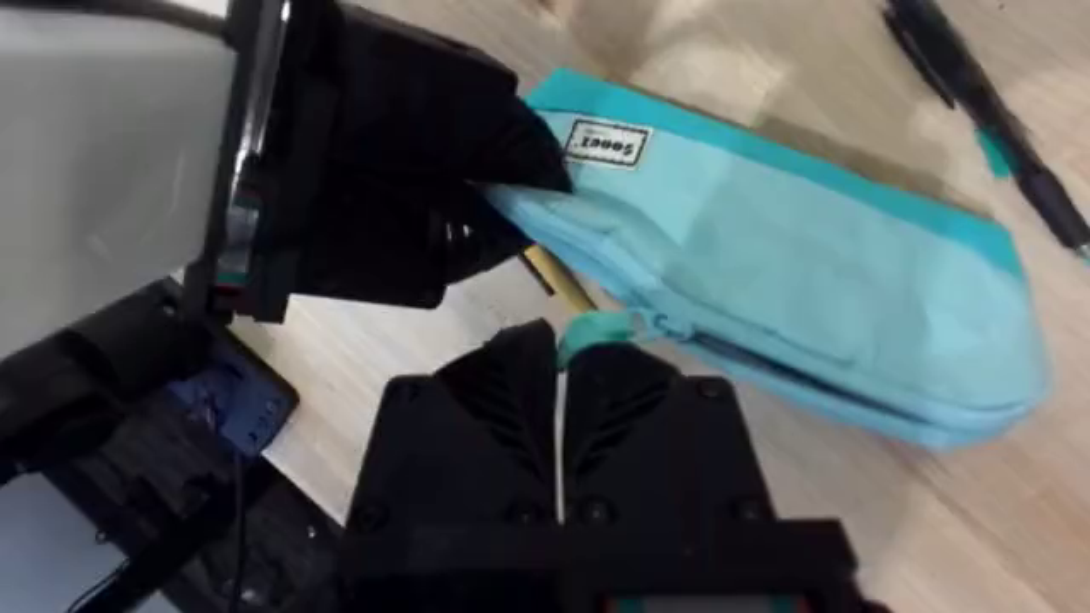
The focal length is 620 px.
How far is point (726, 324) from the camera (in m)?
0.215
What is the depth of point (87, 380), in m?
0.320
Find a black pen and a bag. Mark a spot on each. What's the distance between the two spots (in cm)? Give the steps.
Black pen: pixel (929, 40), depth: about 23.9 cm
Bag: pixel (835, 286), depth: about 21.6 cm
Gap across the image: about 10.6 cm
Depth gap = 23.9 - 21.6 = 2.3 cm
Total distance = sqrt(gap across the image^2 + depth gap^2) = sqrt(10.6^2 + 2.3^2) = 10.8 cm
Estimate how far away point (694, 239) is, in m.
0.218
